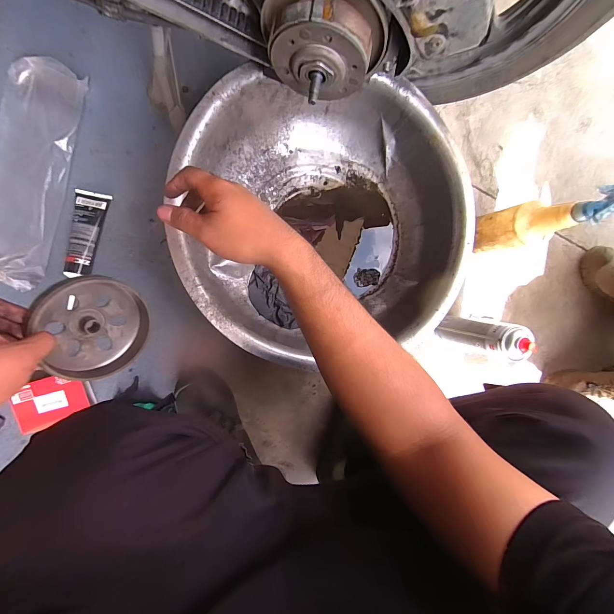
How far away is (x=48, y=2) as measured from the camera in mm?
529

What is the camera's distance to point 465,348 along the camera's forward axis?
71.9 centimetres

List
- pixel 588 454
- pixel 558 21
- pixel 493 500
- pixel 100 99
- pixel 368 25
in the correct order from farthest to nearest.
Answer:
pixel 100 99, pixel 558 21, pixel 368 25, pixel 588 454, pixel 493 500

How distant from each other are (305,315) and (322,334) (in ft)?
0.08

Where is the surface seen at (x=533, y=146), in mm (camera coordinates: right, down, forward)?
(523, -373, 695)

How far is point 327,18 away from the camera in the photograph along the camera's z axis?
29.1 cm

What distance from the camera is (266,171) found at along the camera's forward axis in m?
0.59

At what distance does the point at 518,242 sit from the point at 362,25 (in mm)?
467

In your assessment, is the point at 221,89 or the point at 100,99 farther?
the point at 100,99

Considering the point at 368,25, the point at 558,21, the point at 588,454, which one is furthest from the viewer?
the point at 558,21

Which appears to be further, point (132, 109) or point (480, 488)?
point (132, 109)

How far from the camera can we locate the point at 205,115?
431mm

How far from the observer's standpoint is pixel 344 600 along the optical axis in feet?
0.79

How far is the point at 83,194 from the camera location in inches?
21.61

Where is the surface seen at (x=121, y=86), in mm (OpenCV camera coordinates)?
(-342, -408, 555)

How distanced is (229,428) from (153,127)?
58.2 cm

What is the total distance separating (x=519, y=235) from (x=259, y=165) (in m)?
0.51

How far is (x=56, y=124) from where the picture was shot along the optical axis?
1.702ft

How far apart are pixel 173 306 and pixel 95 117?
373mm

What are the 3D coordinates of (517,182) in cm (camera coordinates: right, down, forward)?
(50.4, -29.8, 71.9)

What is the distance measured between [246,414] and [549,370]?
73.3cm

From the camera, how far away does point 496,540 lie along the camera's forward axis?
0.669ft

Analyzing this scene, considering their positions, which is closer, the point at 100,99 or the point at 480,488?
the point at 480,488
